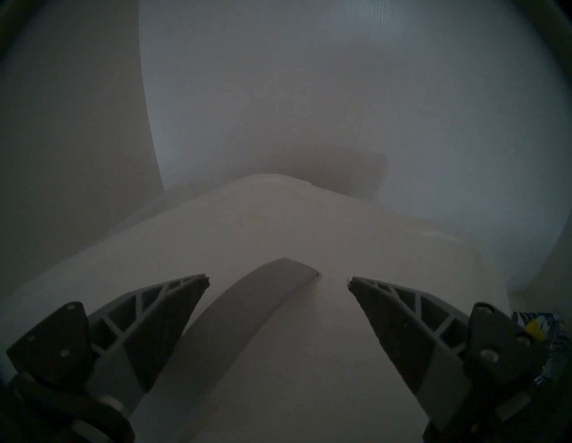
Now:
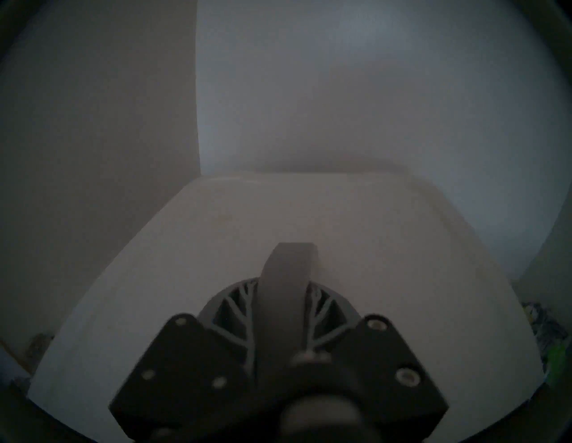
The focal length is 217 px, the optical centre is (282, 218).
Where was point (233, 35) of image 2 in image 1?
[172, 27]
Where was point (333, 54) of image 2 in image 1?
[277, 29]
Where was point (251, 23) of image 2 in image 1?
[188, 11]
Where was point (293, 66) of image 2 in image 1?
[235, 49]
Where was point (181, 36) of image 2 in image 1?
[121, 37]
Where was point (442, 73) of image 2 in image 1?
[414, 36]
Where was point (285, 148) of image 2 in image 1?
[240, 143]
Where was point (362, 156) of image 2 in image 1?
[326, 146]
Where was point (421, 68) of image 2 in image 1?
[387, 32]
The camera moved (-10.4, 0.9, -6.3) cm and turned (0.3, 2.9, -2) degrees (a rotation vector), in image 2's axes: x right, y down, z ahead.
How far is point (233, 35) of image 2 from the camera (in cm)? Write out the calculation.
In image 1: (172, 27)
Lens distortion: too large to triangulate
Estimated depth ≈ 36.9 cm
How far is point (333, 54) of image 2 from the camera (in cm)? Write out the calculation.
In image 1: (277, 29)
Lens distortion: too large to triangulate
Estimated depth ≈ 35.6 cm
